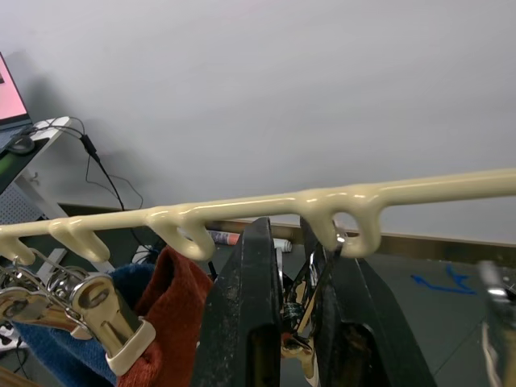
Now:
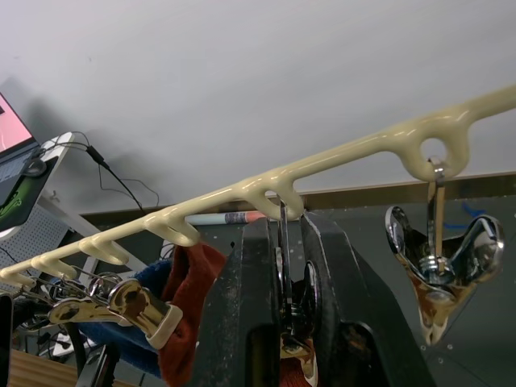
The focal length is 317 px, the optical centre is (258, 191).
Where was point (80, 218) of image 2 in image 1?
[56, 206]
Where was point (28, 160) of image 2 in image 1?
[17, 135]
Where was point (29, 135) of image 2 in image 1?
[24, 111]
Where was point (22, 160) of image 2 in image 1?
[11, 134]
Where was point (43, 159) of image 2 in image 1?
[32, 137]
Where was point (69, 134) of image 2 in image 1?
[66, 118]
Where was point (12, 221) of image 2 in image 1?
out of view
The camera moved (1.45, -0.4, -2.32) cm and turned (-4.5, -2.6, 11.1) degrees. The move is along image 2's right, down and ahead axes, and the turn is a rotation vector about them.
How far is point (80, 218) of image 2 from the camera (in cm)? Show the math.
In image 1: (56, 206)
Lens distortion: small
Corrected for the turn = (56, 206) rotated by (4.5, 2.6, -11.1) degrees = (81, 217)
Parallax in x = 81 - 80 = 1 px, too small to triangulate
Depth by eye: about 99.2 cm
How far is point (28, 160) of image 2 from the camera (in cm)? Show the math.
In image 1: (17, 135)
Lens distortion: small
Corrected for the turn = (17, 135) rotated by (4.5, 2.6, -11.1) degrees = (28, 157)
Parallax in y = 157 - 160 = -3 px, too small to triangulate
Depth by eye: about 94.7 cm
